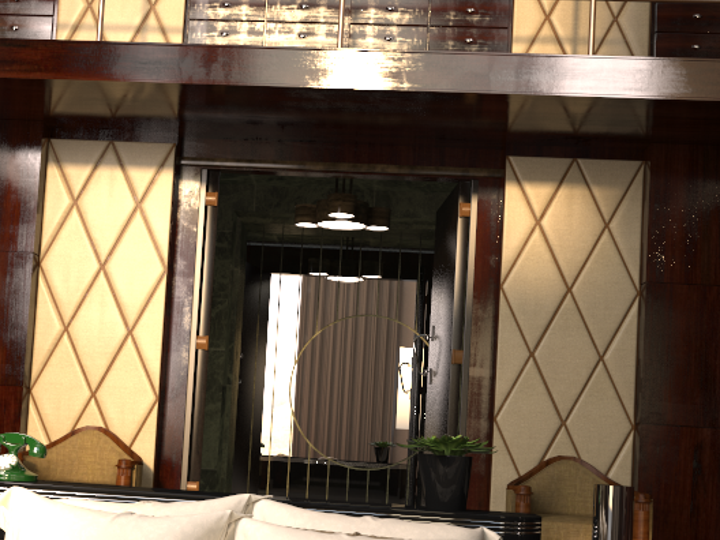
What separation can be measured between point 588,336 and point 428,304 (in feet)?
6.68

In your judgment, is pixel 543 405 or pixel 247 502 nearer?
pixel 247 502

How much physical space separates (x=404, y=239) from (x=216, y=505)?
4.61 meters

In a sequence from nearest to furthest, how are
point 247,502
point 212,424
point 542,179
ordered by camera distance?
point 247,502 < point 542,179 < point 212,424

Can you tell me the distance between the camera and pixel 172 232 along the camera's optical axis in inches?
219

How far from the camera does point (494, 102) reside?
4.94 meters

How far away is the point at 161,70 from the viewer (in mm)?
4828

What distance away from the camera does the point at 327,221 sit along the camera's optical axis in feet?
20.7

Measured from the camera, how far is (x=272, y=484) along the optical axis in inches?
284

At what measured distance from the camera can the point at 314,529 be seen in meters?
2.71

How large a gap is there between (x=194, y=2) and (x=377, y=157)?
1126 millimetres

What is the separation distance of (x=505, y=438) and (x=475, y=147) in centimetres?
133

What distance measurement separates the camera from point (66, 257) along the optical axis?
5.47 m

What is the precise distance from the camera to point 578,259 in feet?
18.0

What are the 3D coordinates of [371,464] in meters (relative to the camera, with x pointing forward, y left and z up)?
(7.23, -0.07, -1.16)

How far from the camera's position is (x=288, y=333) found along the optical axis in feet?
24.1

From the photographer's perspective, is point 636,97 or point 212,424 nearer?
point 636,97

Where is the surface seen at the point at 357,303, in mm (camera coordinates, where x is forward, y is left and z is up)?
(7384, 15, -204)

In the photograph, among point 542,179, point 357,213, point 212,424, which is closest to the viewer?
point 542,179

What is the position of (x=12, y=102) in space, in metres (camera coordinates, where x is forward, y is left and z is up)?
(5.19, 1.51, 0.73)

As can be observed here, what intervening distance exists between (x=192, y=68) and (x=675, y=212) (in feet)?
7.12

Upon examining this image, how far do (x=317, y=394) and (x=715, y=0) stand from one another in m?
3.39

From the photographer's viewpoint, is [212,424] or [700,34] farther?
[212,424]
